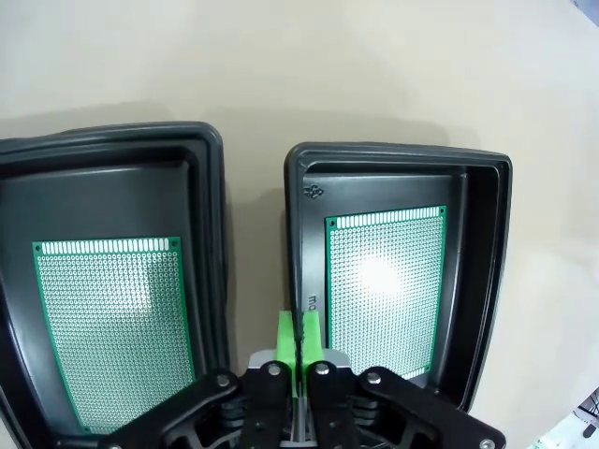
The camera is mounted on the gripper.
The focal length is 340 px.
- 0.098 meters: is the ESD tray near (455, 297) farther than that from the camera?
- Yes
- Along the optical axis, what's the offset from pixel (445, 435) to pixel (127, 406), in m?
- ~0.085 meters
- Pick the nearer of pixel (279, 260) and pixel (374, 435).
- Pixel (374, 435)
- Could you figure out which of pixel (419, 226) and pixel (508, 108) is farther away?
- Pixel (508, 108)
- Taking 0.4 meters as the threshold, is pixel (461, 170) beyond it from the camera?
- No
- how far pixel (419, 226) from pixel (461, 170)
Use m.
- ~0.040 meters
